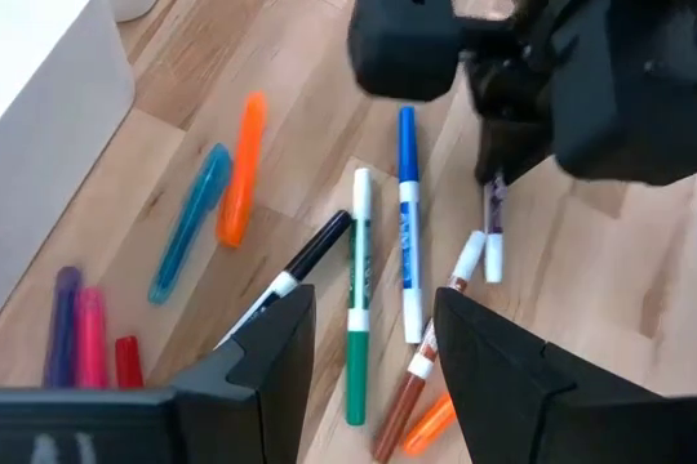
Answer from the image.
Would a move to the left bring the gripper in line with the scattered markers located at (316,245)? yes
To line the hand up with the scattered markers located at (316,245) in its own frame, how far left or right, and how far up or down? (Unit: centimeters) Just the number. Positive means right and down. (-2.6, 2.6)
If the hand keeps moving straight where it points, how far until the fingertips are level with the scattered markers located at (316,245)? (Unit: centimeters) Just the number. 11.1
